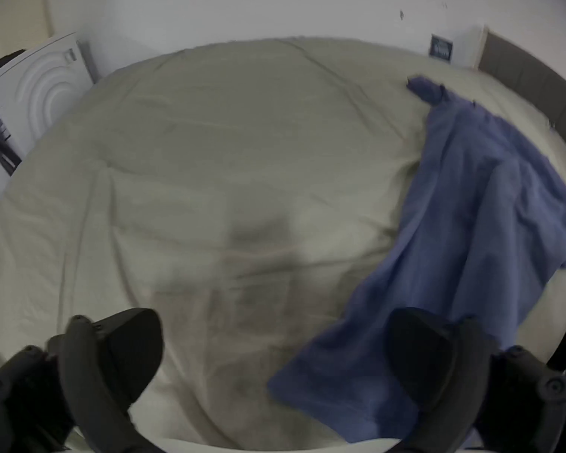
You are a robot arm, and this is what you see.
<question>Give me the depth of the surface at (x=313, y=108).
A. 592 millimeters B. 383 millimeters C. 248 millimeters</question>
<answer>C</answer>
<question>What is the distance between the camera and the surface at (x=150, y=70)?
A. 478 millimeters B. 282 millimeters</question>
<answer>A</answer>
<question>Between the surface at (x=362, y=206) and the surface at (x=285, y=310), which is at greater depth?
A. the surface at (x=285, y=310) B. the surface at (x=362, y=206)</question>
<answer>B</answer>
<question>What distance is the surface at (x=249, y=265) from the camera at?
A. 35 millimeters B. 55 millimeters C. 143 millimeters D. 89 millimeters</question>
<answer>C</answer>
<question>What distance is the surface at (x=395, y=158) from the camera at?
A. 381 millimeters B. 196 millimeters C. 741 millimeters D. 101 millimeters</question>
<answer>B</answer>
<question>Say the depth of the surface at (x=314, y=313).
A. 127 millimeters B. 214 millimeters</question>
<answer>A</answer>
